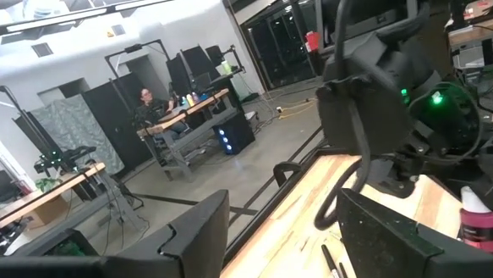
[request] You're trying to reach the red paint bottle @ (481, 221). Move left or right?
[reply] right
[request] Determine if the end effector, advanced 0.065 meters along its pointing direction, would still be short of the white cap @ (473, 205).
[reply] yep
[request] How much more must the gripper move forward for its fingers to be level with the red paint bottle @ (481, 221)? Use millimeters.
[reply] approximately 131 millimeters
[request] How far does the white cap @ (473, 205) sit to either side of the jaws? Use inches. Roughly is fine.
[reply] 8 inches right
